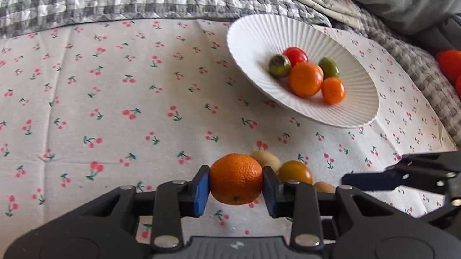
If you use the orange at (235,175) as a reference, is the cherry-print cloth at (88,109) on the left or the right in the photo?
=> left
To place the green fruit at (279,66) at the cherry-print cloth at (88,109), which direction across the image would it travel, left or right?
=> left
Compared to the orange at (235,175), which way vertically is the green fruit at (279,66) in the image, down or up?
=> up
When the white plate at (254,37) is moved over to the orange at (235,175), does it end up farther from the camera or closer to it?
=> closer
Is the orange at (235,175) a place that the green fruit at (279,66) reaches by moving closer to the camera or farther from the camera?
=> closer
